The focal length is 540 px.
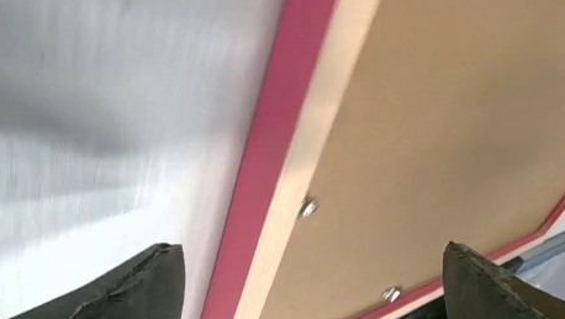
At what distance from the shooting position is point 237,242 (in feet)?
0.65

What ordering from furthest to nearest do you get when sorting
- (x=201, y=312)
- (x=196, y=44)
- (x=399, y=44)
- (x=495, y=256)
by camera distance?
1. (x=495, y=256)
2. (x=201, y=312)
3. (x=399, y=44)
4. (x=196, y=44)

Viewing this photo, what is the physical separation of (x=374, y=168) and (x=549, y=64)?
108mm

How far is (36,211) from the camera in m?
0.15

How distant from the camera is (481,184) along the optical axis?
304mm

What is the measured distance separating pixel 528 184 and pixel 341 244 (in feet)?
0.59

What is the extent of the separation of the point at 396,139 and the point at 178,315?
11.3cm

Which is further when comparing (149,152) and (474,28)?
(474,28)

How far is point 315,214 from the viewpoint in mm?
214

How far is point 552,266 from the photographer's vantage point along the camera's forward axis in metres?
0.68

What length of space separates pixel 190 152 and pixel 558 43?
18.1cm

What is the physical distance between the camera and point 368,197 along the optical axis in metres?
0.23

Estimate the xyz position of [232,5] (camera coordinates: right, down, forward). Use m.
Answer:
(-0.012, -0.039, 0.141)

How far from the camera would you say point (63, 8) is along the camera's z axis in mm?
118

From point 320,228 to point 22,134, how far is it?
0.413ft

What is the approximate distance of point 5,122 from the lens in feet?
0.42

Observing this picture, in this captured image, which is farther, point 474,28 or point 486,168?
point 486,168

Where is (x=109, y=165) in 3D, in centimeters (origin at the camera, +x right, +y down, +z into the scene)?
(-4.8, 0.2, 15.3)

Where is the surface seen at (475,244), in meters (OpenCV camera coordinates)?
(0.140, 0.061, 0.376)

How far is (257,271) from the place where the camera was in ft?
0.65

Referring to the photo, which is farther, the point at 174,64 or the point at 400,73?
the point at 400,73

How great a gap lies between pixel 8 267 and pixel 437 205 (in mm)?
208

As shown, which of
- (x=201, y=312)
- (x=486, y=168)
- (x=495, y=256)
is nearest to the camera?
(x=201, y=312)
